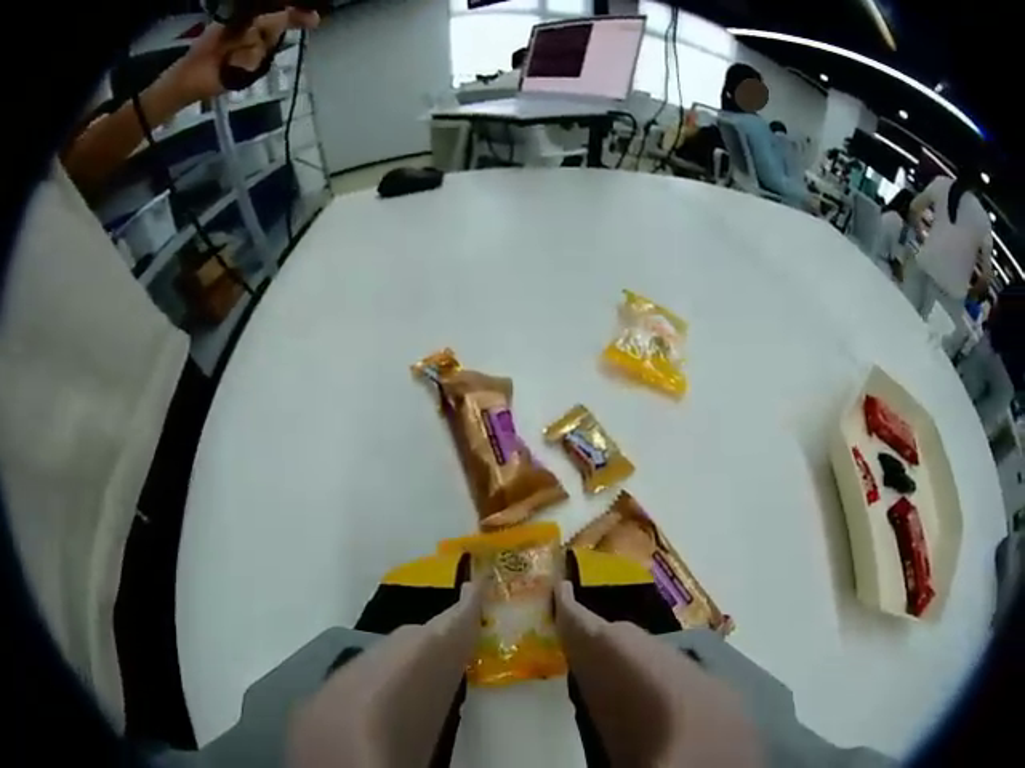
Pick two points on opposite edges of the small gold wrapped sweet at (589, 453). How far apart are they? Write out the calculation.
Actual size ≈ 4.3 cm
Endpoints: (561, 417), (614, 485)
Size in pixels = √((614 − 561)² + (485 − 417)²) = 86 px
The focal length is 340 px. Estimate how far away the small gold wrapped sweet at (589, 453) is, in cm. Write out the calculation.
Distance = focal length × actual size / size in pixels = 340 × 4.3 / 86 = 17.0 cm
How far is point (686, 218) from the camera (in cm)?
35.3
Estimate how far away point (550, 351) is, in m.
0.20
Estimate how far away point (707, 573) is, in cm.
12.3
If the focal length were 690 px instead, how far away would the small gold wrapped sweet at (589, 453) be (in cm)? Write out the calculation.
Distance = focal length × actual size / size in pixels = 690 × 4.3 / 86 = 34.5 cm
